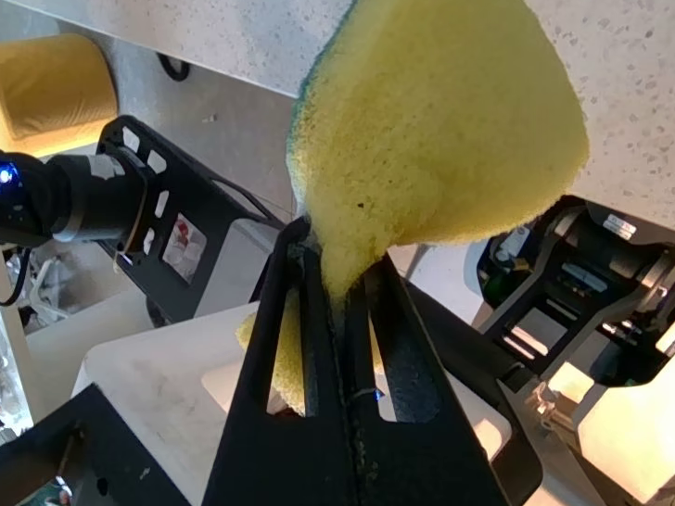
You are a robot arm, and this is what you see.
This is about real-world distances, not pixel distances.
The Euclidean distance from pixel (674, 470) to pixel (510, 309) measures 37.2 centimetres.
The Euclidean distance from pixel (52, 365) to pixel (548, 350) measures 127.9 centimetres.
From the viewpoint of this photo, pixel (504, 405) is 44.6 centimetres away.
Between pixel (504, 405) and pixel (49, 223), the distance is 41.1 centimetres.
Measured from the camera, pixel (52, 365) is 156.6 centimetres away.
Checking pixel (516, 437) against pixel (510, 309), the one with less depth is pixel (516, 437).
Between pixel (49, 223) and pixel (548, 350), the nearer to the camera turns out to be pixel (49, 223).
